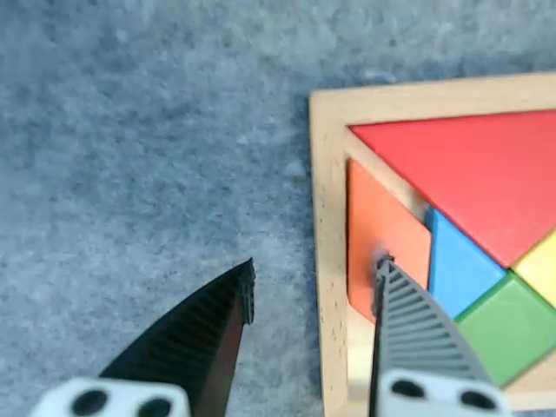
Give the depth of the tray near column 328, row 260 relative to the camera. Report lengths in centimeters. Looks like 12 centimeters.
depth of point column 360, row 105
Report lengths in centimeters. Looks like 10 centimeters.
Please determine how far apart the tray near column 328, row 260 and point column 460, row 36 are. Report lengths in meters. My estimate is 0.07 meters.
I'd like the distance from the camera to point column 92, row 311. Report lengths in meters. I'd estimate 0.14 meters.
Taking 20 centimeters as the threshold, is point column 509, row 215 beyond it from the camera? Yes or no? no
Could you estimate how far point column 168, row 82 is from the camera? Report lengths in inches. Close to 4 inches.
